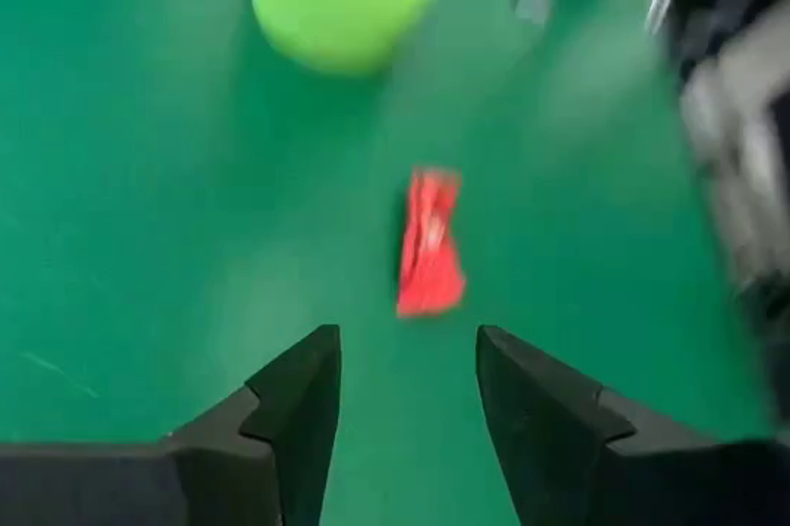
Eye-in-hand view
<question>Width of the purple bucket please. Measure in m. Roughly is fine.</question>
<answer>not in frame</answer>
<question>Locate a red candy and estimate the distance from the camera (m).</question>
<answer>(x=429, y=263), 0.28 meters</answer>
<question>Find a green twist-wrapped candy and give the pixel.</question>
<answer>can't see any green twist-wrapped candy</answer>
